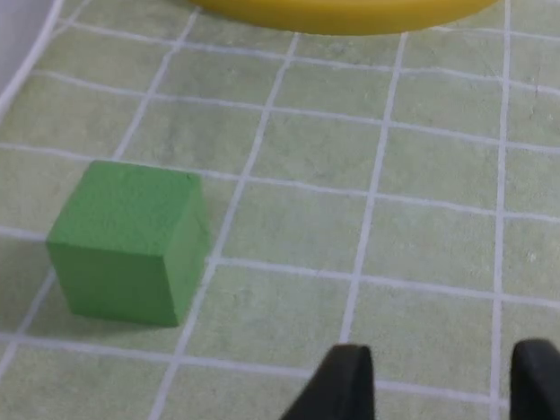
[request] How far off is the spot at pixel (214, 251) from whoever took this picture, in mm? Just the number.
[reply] 282
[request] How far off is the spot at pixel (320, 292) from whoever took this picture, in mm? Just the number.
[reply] 268
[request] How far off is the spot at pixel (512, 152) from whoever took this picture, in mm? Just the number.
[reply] 314
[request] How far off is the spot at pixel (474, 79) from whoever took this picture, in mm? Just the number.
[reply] 347
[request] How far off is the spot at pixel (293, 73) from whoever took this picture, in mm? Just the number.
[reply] 351
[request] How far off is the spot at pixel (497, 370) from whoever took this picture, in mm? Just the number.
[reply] 244
